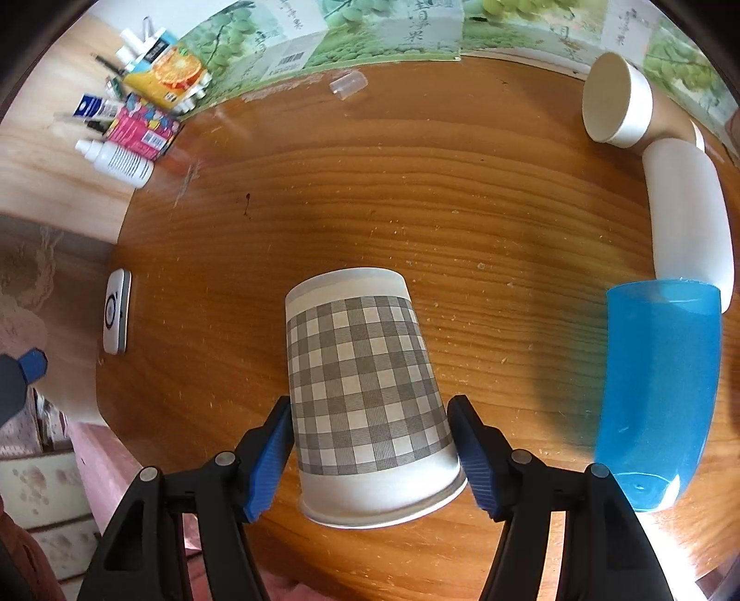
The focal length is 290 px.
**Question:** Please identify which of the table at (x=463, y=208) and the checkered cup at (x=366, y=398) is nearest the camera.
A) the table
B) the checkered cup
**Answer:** B

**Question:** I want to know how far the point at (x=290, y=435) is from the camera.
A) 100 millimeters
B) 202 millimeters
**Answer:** A

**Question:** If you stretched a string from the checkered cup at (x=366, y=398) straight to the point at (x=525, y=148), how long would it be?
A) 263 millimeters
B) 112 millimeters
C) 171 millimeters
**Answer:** C

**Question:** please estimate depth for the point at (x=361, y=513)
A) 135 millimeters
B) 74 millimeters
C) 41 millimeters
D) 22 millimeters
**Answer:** B

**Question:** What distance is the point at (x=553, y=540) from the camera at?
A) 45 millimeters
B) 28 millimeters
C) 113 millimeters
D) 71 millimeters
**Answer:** C

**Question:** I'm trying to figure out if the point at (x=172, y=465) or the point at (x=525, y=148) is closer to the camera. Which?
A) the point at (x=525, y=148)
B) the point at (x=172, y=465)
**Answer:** A

